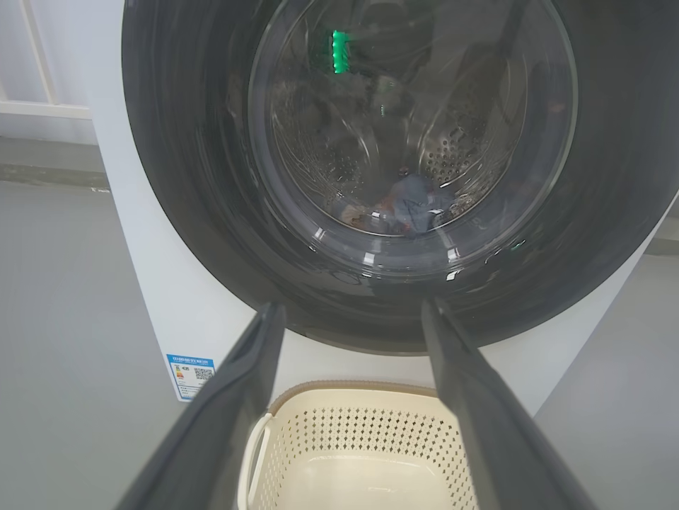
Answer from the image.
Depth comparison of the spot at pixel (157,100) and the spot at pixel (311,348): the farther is the spot at pixel (311,348).
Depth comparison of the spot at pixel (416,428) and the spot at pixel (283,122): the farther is the spot at pixel (416,428).
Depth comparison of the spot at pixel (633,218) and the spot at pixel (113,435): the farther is the spot at pixel (113,435).
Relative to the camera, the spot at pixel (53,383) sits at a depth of 58.0 cm.
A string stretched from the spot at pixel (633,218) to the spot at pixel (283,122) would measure 32.8 cm.
